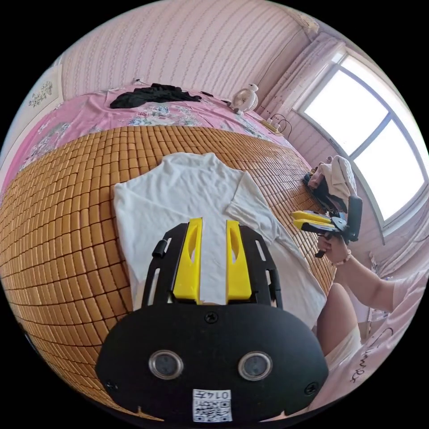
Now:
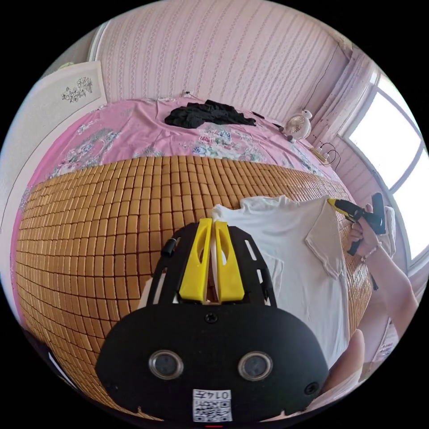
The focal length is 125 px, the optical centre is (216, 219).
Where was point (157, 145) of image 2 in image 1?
[99, 124]
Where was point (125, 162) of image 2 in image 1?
[72, 141]
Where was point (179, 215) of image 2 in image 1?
[107, 166]
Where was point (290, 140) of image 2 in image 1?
[236, 112]
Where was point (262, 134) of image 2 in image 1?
[205, 107]
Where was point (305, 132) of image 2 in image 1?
[250, 103]
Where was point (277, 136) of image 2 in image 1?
[222, 109]
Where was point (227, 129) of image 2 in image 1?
[168, 105]
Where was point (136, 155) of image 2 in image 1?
[82, 134]
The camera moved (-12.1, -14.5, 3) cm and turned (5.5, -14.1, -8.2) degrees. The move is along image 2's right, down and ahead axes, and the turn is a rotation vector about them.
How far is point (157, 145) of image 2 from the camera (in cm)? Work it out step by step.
In image 1: (99, 124)
Lens distortion: too large to triangulate
Depth by eye: about 41.8 cm
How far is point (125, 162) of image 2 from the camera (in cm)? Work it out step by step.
In image 1: (72, 141)
Lens distortion: too large to triangulate
Depth by eye: about 33.9 cm
